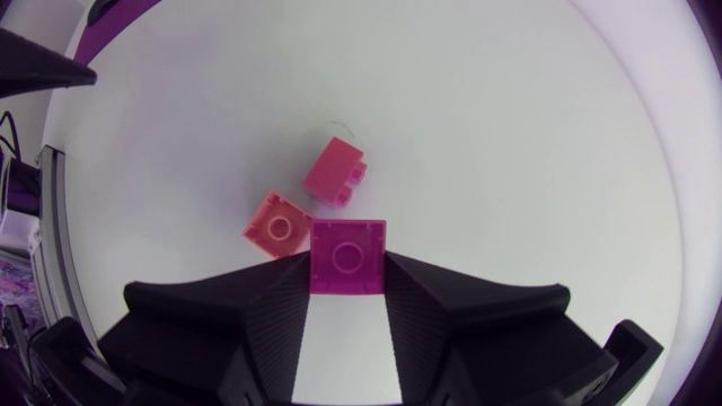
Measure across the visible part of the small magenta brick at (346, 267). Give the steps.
Real span ≈ 3.2 cm
Edge pixels: (346, 295), (348, 220)
Span in the image = √((348 − 346)² + (295 − 220)²) = 75 px
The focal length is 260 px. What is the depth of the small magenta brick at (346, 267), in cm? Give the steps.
Distance from the camera = focal length × real span / span in the image = 260 × 3.2 / 75 = 11.1 cm
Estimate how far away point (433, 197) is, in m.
0.162
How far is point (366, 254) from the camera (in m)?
0.106
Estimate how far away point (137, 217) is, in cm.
15.3
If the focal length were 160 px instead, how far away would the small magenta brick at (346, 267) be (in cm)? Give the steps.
Distance from the camera = focal length × real span / span in the image = 160 × 3.2 / 75 = 6.8 cm
